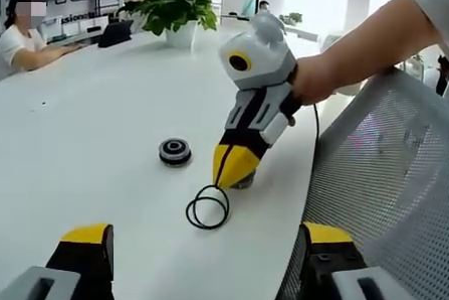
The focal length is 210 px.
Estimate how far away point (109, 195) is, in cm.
22.8
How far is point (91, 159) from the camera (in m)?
0.275
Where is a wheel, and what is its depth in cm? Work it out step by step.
Position in the image: (175, 151)
Opposite edges: (159, 152), (191, 152)
Apparent size = 191 - 159 = 32 px
Real size ≈ 4.3 cm
Depth = focal length · real size / apparent size = 210 · 4.3 / 32 = 28.2 cm
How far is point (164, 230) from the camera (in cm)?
20.0
